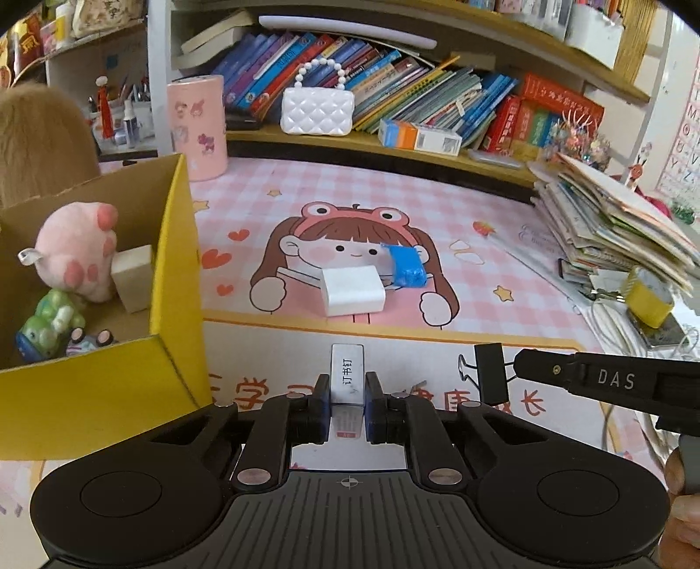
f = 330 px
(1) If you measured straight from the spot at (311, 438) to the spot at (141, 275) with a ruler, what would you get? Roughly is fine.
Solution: 23 cm.
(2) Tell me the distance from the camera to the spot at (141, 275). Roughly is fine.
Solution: 24 cm.
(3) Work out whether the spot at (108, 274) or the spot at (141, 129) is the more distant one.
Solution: The spot at (141, 129).
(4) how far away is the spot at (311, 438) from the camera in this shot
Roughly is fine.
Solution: 10 cm.
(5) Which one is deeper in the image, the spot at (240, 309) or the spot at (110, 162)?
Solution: The spot at (110, 162).
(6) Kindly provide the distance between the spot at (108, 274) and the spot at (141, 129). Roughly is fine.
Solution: 56 cm.
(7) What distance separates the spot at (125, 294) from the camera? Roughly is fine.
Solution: 24 cm.
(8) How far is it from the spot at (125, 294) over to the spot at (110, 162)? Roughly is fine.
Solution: 49 cm.
